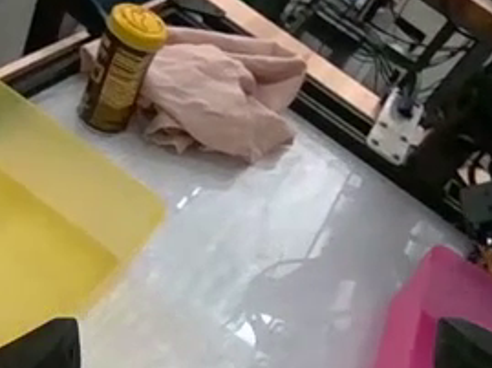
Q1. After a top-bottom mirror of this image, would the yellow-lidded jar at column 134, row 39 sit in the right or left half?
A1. Left

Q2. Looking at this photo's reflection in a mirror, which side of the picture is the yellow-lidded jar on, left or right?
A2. Right

